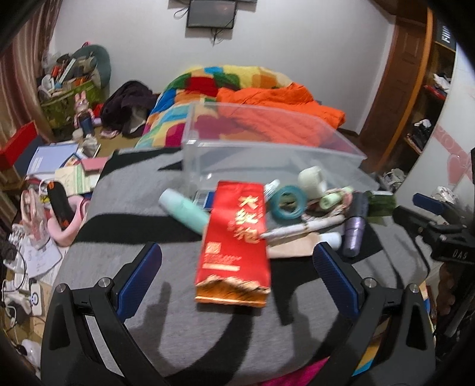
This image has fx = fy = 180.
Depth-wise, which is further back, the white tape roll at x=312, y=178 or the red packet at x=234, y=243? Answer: the white tape roll
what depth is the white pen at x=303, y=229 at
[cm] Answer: about 18.0 centimetres
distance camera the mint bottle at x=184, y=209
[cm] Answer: about 18.4 centimetres
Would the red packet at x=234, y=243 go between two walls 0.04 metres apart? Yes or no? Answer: no
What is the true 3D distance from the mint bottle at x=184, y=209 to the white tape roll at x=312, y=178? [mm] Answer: about 145 millimetres
